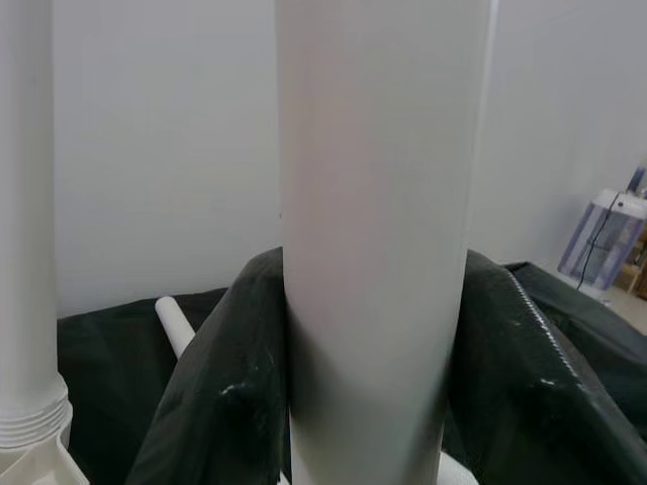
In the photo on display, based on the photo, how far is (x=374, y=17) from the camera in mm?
55

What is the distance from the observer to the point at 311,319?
0.07 m

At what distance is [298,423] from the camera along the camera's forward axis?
77 millimetres

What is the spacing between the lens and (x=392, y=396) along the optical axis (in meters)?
0.07

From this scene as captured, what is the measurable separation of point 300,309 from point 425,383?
0.02m

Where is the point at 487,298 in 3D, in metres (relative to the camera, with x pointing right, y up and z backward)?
(0.026, -0.009, -0.066)

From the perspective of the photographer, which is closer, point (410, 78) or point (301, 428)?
point (410, 78)

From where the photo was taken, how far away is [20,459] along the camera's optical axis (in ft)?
0.87

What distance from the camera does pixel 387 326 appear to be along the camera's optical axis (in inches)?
2.46

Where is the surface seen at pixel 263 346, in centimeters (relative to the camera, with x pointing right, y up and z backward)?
(-0.9, -1.5, -6.0)

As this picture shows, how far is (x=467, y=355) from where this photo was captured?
66 mm

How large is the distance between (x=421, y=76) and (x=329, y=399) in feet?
0.17

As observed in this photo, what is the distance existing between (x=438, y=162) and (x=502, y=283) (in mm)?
25

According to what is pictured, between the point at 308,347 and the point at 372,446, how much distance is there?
0.02 m

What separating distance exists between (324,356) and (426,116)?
40 millimetres

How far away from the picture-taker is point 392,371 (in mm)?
65

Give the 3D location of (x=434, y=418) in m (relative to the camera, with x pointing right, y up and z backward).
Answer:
(0.020, -0.032, -0.074)

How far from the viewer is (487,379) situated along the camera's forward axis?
60 mm
